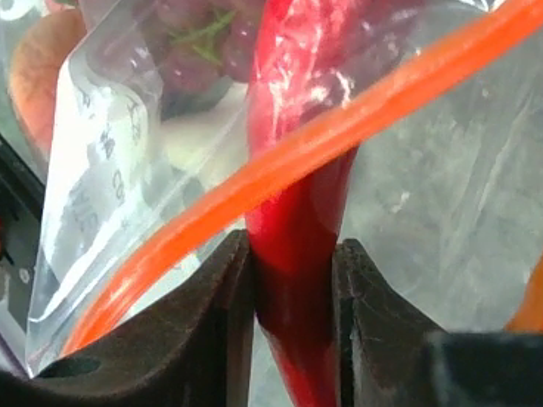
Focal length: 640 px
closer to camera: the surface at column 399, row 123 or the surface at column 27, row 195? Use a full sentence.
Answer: Between the surface at column 399, row 123 and the surface at column 27, row 195, the one that comes first in depth is the surface at column 399, row 123.
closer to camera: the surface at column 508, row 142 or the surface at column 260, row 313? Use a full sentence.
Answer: Between the surface at column 508, row 142 and the surface at column 260, row 313, the one that comes first in depth is the surface at column 260, row 313.
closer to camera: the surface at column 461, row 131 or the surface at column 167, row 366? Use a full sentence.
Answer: Between the surface at column 461, row 131 and the surface at column 167, row 366, the one that comes first in depth is the surface at column 167, row 366.
